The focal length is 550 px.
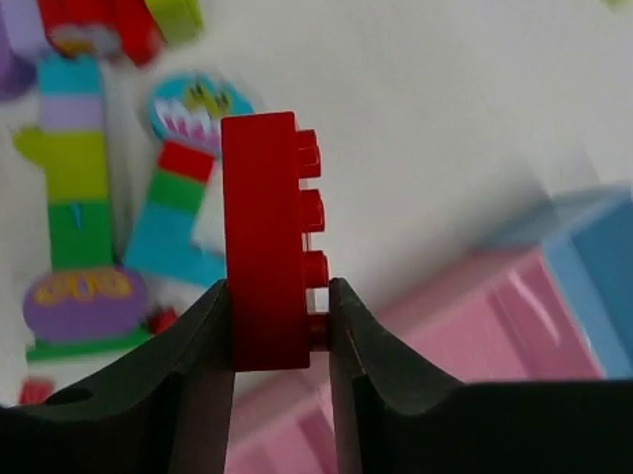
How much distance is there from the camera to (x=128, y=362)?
0.090 metres

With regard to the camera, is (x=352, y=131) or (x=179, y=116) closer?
(x=179, y=116)

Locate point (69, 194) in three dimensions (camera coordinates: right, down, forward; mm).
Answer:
(-135, -23, 292)

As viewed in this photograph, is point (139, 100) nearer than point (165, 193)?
No

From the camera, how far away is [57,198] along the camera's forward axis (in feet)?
0.952

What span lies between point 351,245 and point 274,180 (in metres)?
0.231

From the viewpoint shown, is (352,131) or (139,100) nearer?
(139,100)

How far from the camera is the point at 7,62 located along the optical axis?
0.912 ft

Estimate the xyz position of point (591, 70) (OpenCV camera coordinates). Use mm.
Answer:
(208, -126, 410)

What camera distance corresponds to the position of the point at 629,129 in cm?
41.7

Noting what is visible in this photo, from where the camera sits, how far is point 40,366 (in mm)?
313

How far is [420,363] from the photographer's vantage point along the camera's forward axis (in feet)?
0.288

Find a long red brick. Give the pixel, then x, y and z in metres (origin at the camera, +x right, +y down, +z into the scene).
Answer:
(269, 232), at (-0.012, -0.001, 0.133)

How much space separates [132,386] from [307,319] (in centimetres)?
5.9

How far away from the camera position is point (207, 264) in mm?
308

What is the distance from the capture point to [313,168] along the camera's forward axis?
14.1cm

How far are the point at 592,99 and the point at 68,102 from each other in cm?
36.6

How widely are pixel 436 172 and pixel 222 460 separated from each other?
0.300 m
